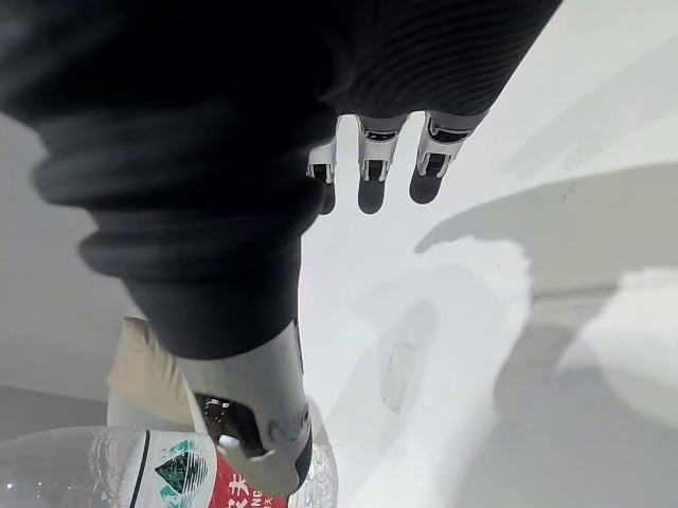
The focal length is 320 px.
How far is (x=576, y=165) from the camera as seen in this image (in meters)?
0.15

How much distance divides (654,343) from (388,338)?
136 mm

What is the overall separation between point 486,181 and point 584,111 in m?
0.06

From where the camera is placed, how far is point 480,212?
194 mm

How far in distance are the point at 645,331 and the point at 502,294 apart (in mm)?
58

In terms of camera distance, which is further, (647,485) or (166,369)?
(166,369)

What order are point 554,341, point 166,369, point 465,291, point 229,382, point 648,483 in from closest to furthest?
point 229,382 → point 648,483 → point 554,341 → point 465,291 → point 166,369

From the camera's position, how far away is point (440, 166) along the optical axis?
0.460 ft

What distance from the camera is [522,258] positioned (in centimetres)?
16.0

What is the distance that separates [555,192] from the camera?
158 millimetres

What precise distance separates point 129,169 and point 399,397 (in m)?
0.19

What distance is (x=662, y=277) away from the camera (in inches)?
4.36

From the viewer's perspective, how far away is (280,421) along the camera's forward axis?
0.07 metres

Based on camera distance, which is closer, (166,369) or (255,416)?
(255,416)

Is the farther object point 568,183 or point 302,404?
point 568,183

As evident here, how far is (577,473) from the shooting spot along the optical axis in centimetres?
11.0

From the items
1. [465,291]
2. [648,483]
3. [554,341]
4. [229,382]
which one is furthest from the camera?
[465,291]

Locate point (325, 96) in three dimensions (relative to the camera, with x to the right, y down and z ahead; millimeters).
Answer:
(-1, -30, 57)

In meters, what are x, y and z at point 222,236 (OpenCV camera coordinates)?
(-0.017, -0.004, 0.050)

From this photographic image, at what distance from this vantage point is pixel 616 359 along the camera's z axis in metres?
0.11

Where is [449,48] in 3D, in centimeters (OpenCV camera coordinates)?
(2.4, -4.5, 6.7)
